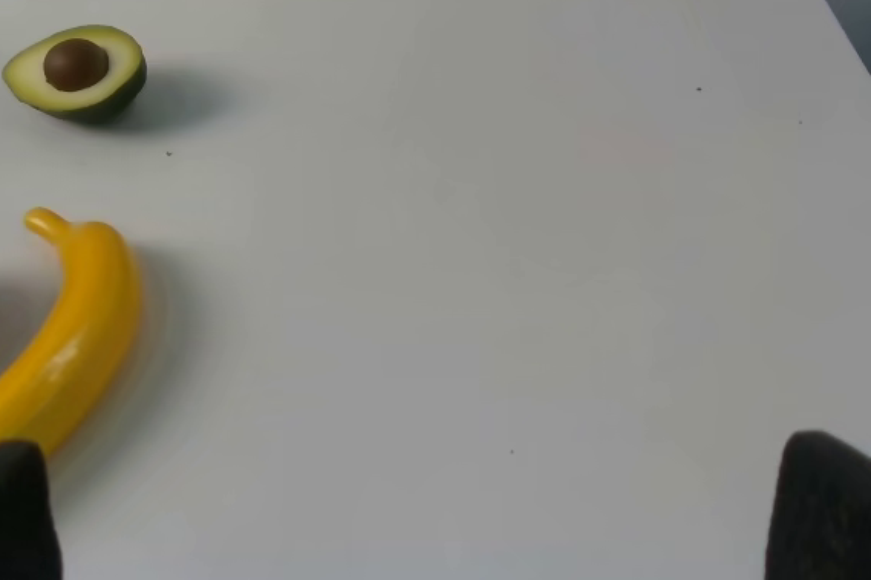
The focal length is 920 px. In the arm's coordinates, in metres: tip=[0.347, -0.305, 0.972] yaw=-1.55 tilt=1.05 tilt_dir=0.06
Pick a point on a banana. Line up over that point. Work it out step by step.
Banana: pixel (61, 345)
Going straight down, the gripper lands: below the picture
Offset right in the picture ≈ -0.163 m
Offset up in the picture ≈ 0.162 m
Picture right, in the arm's axes = (cos(yaw), sin(yaw)) = (cos(-1.55), sin(-1.55)) = (0.021, -1.000)
Picture up, in the arm's axes = (-sin(yaw), cos(yaw)) = (1.000, 0.021)
Move = offset right · picture right + offset up · picture up = -0.163 · (0.021, -1.000) + 0.162 · (1.000, 0.021) = (0.159, 0.166) m
Target = tip + move = (0.347, -0.305) + (0.159, 0.166) = (0.506, -0.139) m
Length of the move = √(0.159² + 0.166²) = 0.230 m
Lined up already (within 0.02 m)? 0.230 ≥ 0.02, so no
